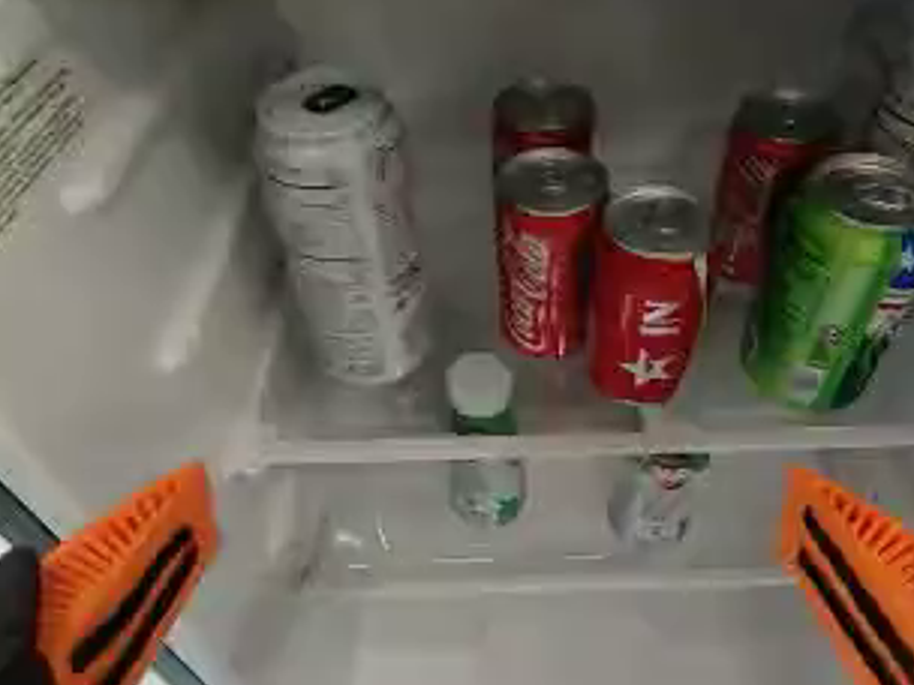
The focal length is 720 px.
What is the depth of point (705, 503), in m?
0.511
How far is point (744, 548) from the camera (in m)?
0.512
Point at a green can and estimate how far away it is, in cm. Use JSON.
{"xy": [852, 238], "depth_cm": 29.7}
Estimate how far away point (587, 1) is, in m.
0.478
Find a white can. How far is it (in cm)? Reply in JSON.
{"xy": [332, 163], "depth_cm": 29.0}
